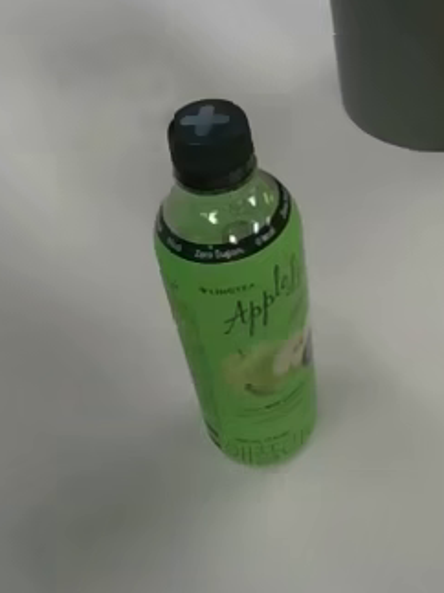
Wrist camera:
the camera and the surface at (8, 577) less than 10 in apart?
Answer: Nope
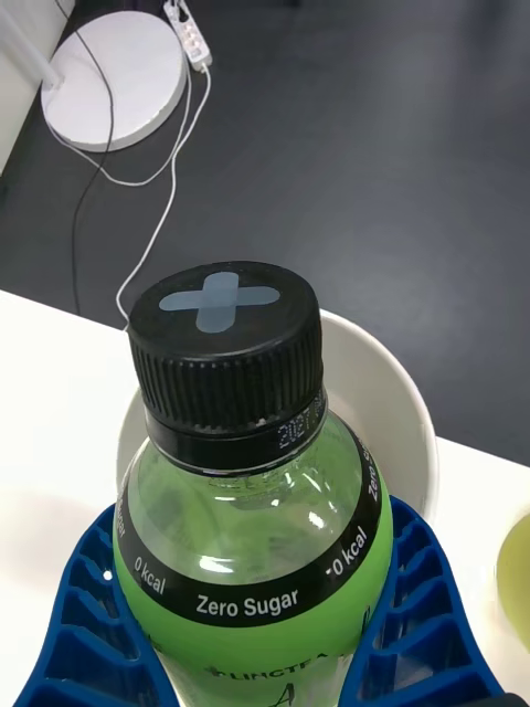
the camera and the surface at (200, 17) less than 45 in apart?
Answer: Nope
